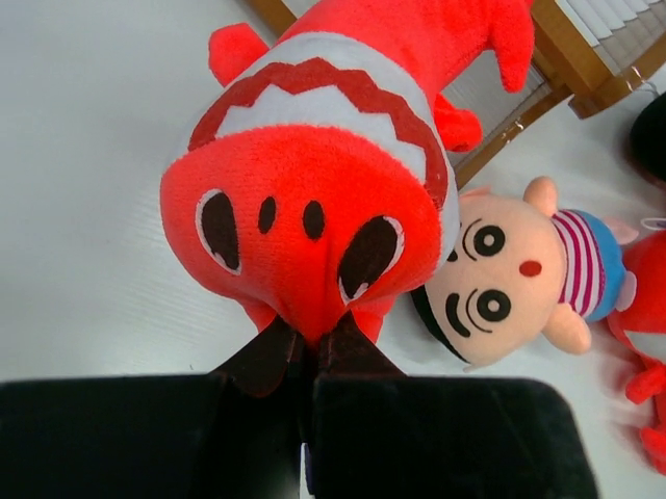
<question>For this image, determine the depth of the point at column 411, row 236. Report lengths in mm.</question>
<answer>Approx. 104 millimeters.</answer>
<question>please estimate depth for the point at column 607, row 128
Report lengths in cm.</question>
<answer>Approx. 39.2 centimeters.</answer>
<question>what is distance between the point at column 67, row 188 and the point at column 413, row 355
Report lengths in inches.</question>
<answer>Approx. 11.6 inches.</answer>
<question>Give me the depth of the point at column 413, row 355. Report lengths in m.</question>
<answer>Approx. 0.334 meters.</answer>
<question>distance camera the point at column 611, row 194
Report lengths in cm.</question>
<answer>Approx. 38.6 centimeters.</answer>
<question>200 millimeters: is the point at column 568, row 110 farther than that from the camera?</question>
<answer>Yes.</answer>
